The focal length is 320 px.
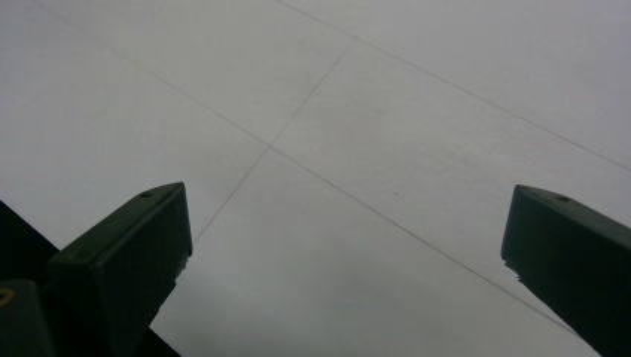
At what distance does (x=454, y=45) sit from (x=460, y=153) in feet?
0.248

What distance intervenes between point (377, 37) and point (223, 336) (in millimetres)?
196

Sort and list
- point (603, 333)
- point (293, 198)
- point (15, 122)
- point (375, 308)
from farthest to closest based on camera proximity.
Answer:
point (15, 122) → point (293, 198) → point (375, 308) → point (603, 333)

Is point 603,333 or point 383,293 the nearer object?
point 603,333

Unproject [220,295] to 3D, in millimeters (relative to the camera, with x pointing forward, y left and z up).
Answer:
(161, 47, -58)

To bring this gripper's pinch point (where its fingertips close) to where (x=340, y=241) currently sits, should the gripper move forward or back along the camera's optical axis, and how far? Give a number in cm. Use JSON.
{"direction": "forward", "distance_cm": 5.5}

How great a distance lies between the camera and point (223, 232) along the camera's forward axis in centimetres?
17.2

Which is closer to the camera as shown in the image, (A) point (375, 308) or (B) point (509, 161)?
(A) point (375, 308)

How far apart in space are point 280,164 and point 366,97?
0.066 meters

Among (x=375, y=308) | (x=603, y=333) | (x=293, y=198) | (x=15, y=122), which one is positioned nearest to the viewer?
(x=603, y=333)

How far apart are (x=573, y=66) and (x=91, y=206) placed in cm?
29.6

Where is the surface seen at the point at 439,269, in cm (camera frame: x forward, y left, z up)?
(16.0, -6.3, -4.5)

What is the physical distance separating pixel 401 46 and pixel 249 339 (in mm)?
191

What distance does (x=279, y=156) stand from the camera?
7.26 inches

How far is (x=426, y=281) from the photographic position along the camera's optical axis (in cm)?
15.9

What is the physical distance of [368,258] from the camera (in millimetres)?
164

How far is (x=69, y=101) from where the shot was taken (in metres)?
0.204

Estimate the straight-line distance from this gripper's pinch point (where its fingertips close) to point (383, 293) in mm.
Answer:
71

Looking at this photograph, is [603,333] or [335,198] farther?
[335,198]

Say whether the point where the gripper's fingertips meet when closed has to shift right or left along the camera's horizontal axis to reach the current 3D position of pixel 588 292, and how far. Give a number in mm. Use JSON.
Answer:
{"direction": "right", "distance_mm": 52}

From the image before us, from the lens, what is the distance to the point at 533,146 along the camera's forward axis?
18.0cm

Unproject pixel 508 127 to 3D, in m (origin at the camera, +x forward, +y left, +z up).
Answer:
(0.184, -0.111, 0.030)

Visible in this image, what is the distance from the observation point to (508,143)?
18.1cm

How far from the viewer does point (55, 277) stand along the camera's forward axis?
0.056 meters

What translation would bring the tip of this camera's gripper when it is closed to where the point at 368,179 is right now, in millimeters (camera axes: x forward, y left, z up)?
(65, -21, 8)

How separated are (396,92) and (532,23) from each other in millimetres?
105

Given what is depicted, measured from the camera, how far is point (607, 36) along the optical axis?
0.202 meters
